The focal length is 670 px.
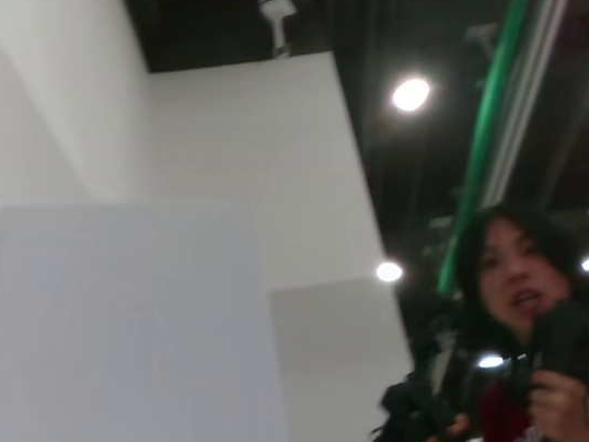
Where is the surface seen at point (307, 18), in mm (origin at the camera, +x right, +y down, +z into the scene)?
(57, -924, 3062)

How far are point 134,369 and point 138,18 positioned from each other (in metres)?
2.266

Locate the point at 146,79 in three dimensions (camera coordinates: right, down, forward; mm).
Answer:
(-644, -616, 2910)

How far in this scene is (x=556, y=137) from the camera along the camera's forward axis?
5.724m

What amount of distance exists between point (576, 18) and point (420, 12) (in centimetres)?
108.8

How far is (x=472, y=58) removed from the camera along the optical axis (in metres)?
4.990

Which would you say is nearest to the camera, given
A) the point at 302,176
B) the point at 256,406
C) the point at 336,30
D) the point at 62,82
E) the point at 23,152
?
the point at 256,406

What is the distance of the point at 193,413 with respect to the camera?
2.838 ft

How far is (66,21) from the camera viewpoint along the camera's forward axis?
5.737ft

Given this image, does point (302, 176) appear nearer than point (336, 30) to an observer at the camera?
Yes

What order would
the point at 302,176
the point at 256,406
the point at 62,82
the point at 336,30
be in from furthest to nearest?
the point at 336,30 > the point at 302,176 > the point at 62,82 > the point at 256,406

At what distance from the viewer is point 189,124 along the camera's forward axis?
2788 mm

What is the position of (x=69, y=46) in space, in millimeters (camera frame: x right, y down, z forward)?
(-579, -450, 1732)

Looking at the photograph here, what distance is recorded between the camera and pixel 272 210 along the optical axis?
8.049 feet

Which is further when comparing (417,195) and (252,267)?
(417,195)

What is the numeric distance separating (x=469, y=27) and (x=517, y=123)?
921 mm

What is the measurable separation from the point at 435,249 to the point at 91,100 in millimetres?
5521

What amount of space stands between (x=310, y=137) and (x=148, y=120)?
0.680 metres

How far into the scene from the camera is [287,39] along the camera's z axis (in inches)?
120.83

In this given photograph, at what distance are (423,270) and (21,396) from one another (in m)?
6.655

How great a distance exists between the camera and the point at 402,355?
2.090 meters

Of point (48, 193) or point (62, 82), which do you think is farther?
point (62, 82)

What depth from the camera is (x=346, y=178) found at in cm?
254.6
